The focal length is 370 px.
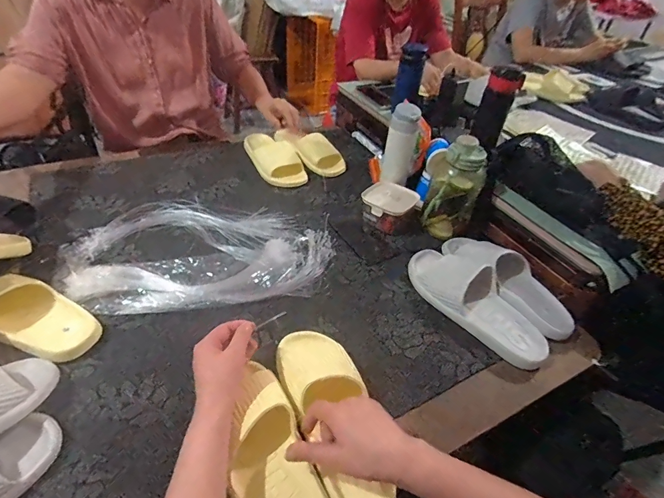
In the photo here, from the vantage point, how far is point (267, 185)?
0.957m

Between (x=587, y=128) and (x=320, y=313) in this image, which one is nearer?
(x=320, y=313)

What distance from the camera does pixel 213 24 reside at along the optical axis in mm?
1070

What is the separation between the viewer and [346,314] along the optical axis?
2.134 feet

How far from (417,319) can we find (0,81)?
1054mm

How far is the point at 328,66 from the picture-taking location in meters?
2.627

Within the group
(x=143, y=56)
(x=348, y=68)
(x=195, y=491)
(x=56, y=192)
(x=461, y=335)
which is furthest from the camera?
(x=348, y=68)

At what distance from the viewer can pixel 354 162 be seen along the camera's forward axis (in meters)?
1.189

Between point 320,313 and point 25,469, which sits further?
point 320,313

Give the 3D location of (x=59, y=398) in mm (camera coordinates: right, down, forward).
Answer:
(-370, 203, 506)

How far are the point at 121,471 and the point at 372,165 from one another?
886 mm

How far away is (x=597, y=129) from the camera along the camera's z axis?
1.065 metres

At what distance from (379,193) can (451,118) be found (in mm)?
360

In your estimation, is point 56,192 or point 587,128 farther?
point 587,128

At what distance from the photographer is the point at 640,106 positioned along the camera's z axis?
113.4 cm

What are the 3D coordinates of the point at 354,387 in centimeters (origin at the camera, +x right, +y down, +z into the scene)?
(2.9, 18.1, 48.6)

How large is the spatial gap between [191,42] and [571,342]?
3.890ft

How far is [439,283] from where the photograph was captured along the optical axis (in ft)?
2.234

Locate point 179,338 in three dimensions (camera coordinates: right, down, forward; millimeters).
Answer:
(-241, 142, 590)

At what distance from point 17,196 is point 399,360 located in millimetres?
887

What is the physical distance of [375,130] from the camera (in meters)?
1.163

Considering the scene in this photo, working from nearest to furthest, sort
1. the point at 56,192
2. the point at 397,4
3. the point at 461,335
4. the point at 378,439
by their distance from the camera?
the point at 378,439
the point at 461,335
the point at 56,192
the point at 397,4

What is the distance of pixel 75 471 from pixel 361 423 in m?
0.344
